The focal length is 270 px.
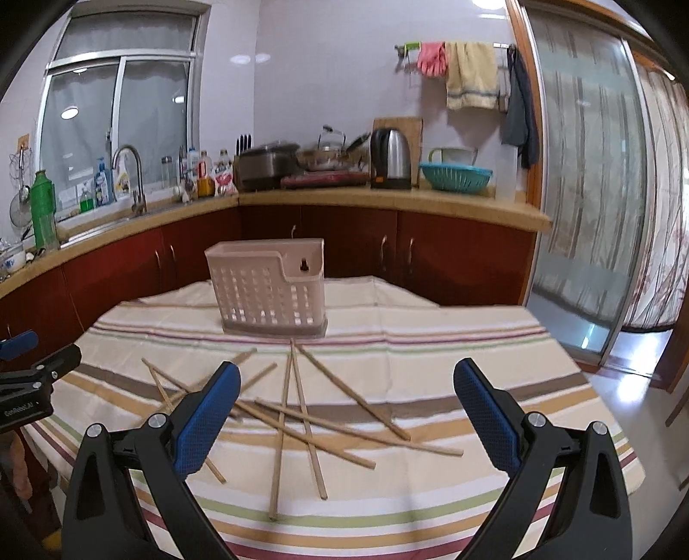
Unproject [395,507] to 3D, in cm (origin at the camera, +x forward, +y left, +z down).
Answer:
(17.1, -4.3, 19.1)

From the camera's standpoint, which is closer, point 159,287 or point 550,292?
point 159,287

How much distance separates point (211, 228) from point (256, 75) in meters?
1.36

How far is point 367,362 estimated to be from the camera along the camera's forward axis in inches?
14.11

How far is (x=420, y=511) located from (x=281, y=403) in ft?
0.65

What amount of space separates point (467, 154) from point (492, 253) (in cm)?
49.3

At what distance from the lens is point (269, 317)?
0.40 meters

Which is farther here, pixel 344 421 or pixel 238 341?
pixel 238 341

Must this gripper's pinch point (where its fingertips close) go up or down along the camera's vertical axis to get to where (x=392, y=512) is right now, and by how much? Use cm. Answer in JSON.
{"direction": "down", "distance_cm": 15.7}

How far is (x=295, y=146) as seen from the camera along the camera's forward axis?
1157 millimetres

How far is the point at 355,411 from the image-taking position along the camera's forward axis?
0.28 meters

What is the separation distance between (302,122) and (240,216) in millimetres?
765

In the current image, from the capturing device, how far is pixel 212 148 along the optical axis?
1325 mm

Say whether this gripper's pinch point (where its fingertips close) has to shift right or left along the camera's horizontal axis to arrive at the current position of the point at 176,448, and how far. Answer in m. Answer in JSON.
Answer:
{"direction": "left", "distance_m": 0.053}

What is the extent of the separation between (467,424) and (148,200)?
1.58 meters

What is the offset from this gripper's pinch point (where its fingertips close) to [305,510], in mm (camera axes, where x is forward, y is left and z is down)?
(41, 37, 157)

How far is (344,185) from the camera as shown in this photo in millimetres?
977

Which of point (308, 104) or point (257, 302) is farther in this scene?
point (308, 104)

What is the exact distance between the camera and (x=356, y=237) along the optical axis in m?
0.79

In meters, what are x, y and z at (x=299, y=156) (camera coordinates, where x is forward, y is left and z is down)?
(1.000, 0.196, -0.562)

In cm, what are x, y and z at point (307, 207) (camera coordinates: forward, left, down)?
(84.4, 12.9, -27.5)

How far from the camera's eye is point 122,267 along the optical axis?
2.109 feet

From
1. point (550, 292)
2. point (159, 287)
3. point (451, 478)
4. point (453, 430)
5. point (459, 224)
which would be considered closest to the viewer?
point (451, 478)

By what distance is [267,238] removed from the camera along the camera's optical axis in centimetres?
101.1

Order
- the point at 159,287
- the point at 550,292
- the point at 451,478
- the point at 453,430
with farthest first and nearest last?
the point at 550,292, the point at 159,287, the point at 453,430, the point at 451,478

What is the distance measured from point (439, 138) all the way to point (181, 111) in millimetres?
1580

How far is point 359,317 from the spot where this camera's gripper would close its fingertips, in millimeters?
334
